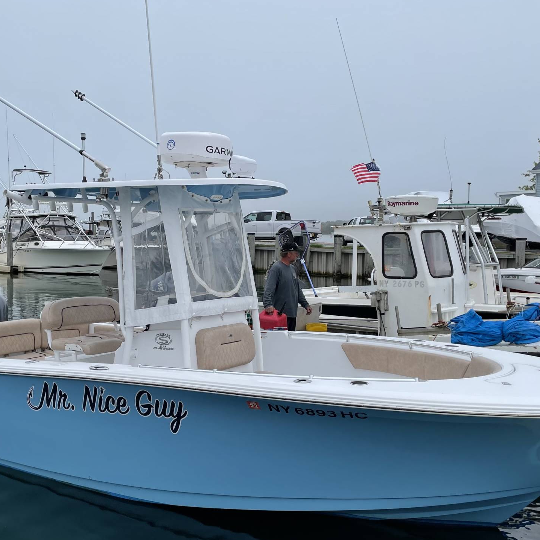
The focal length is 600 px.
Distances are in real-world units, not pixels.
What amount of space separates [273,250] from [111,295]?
17359 mm

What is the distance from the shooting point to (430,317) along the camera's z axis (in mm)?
8538

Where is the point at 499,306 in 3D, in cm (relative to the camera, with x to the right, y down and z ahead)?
(346, 55, 903)

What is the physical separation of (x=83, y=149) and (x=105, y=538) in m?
3.00

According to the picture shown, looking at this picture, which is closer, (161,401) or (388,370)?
(161,401)

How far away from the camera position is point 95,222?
26.5 meters

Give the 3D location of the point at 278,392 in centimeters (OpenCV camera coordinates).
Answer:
(5, 75, 366)

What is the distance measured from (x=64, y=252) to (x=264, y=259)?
29.8ft

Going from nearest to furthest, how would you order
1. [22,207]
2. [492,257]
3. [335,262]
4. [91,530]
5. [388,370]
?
[91,530] < [388,370] < [492,257] < [335,262] < [22,207]

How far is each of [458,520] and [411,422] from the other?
3.39 ft

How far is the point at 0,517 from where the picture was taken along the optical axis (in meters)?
4.46

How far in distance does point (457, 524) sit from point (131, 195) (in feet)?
11.2

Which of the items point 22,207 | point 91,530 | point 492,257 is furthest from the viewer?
point 22,207

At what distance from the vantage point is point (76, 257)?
2655cm

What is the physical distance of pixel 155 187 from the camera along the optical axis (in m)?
4.52

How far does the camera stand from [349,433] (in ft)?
12.4

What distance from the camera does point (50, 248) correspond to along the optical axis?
26.6 m

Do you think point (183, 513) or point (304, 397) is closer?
point (304, 397)

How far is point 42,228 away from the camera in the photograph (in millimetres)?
27743

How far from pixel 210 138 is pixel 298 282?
314 cm

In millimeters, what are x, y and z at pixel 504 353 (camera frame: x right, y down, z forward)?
(1863, 660, 4765)

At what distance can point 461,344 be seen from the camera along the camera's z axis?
5.59 meters
